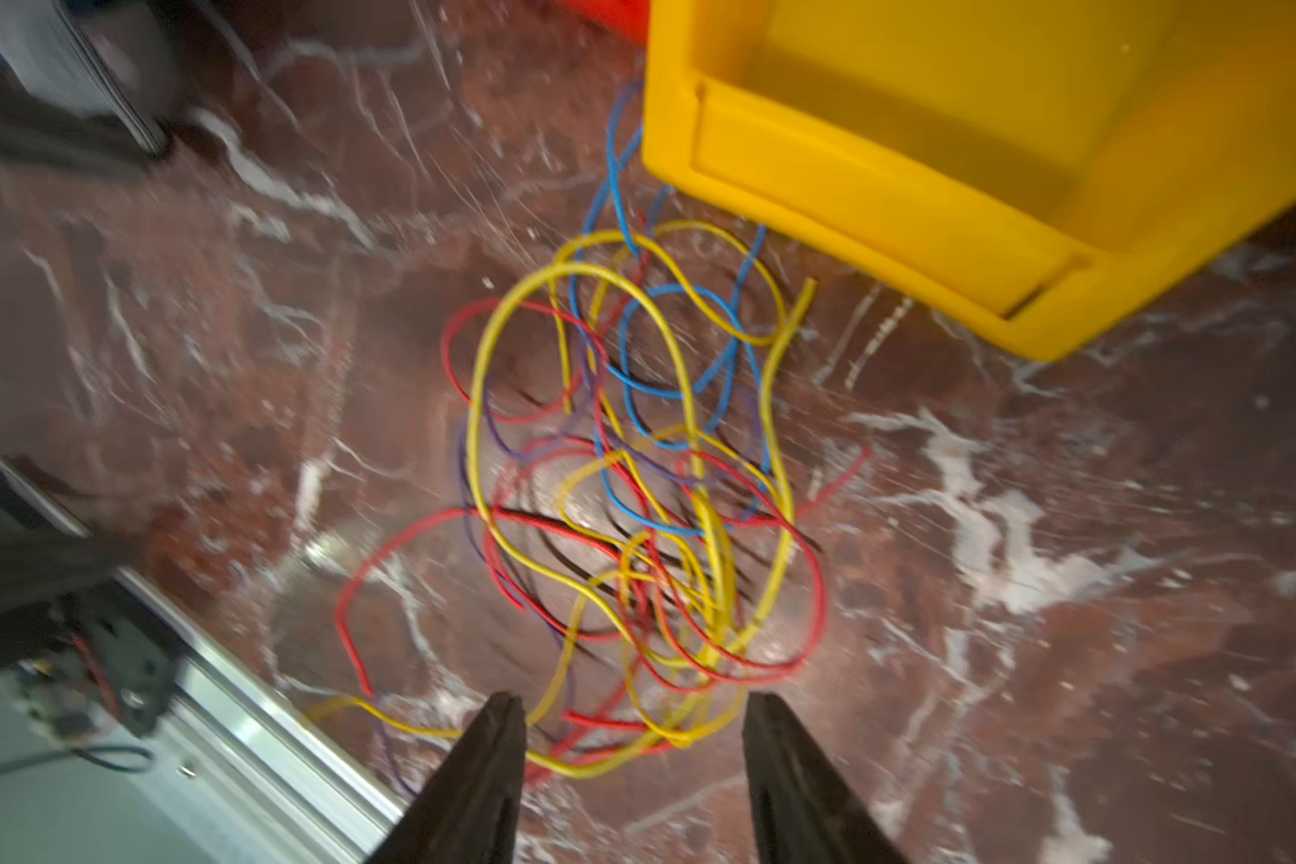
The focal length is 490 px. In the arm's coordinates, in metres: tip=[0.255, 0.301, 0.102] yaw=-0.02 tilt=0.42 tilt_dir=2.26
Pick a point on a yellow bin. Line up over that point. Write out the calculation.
Yellow bin: pixel (1025, 153)
Where the gripper would land: (703, 546)
Error right in the picture ~ 0.089 m
Error up in the picture ~ 0.118 m
Picture right, in the arm's axes = (cos(yaw), sin(yaw)) = (cos(-0.02), sin(-0.02)) = (1.000, -0.020)
Picture up, in the arm's axes = (-sin(yaw), cos(yaw)) = (0.020, 1.000)
Move = error right * picture right + error up * picture up = 0.089 * (1.000, -0.020) + 0.118 * (0.020, 1.000) = (0.091, 0.116) m
Target = tip + move = (0.255, 0.301) + (0.091, 0.116) = (0.346, 0.417) m
Length of the move = sqrt(0.091**2 + 0.116**2) = 0.147 m
Lined up already (within 0.02 m)? 0.147 >= 0.02, so no
